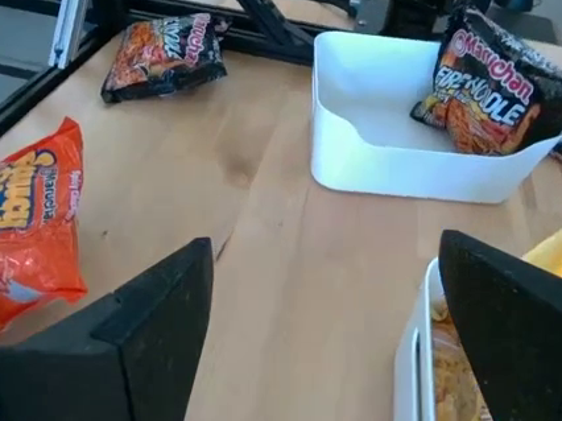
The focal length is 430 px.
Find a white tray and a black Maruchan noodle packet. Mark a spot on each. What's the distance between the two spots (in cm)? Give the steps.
White tray: pixel (380, 155), depth ~ 33.2 cm
Black Maruchan noodle packet: pixel (166, 62), depth ~ 42.4 cm
Difference across the image ~ 21.6 cm
Depth difference = 42.4 - 33.2 = 9.2 cm
Distance = sqrt(difference across the image**2 + depth difference**2) = sqrt(21.6**2 + 9.2**2) = 23.5 cm
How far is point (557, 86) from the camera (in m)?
0.31
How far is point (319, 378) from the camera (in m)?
0.26
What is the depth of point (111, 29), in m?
0.53
